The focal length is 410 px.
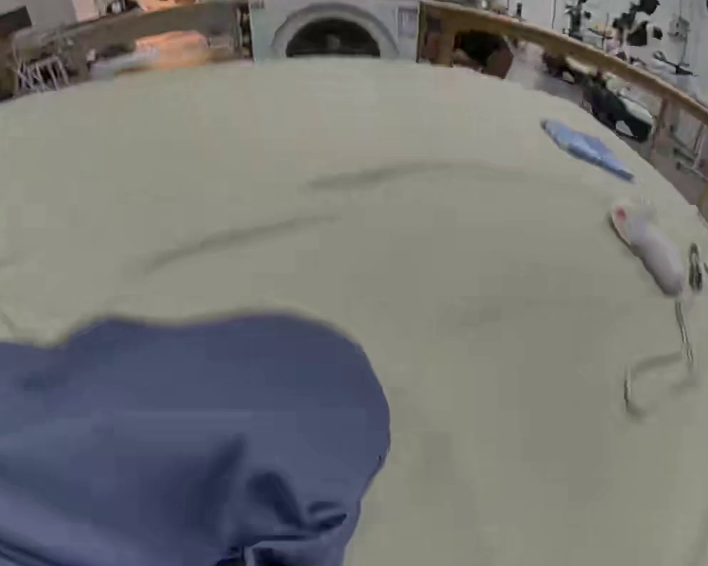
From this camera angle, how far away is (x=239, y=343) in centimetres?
20.6

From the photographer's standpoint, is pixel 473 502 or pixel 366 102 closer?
pixel 473 502

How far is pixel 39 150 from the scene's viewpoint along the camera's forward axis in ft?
1.562

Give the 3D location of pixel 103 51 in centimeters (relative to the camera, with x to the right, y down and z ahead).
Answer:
(-209.7, -236.2, 300.9)

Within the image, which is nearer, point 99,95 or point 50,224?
point 50,224

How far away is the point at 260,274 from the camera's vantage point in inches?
10.44

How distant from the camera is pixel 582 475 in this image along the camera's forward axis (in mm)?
180

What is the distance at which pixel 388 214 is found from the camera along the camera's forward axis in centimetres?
34.0

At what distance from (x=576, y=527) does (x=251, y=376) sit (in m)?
0.180

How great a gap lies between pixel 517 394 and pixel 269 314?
0.149 m

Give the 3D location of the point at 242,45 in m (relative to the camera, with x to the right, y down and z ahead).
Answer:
(-0.421, -1.098, 1.633)

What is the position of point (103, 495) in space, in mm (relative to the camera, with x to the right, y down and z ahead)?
(-110, 92, 138)

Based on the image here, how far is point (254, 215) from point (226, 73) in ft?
2.163

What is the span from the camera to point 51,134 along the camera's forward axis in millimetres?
535

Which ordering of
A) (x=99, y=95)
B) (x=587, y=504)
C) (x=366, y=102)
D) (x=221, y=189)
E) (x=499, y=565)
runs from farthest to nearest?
(x=99, y=95)
(x=366, y=102)
(x=221, y=189)
(x=587, y=504)
(x=499, y=565)

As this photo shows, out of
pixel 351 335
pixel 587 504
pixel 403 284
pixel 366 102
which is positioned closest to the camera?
pixel 587 504

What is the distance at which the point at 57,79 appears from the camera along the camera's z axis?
330.1cm

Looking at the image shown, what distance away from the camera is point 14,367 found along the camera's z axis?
0.588ft

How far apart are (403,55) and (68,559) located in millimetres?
1651

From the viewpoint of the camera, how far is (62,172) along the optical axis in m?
0.398

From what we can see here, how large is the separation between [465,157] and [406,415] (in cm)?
36.8

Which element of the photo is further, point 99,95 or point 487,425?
point 99,95

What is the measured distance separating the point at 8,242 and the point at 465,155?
49.9cm
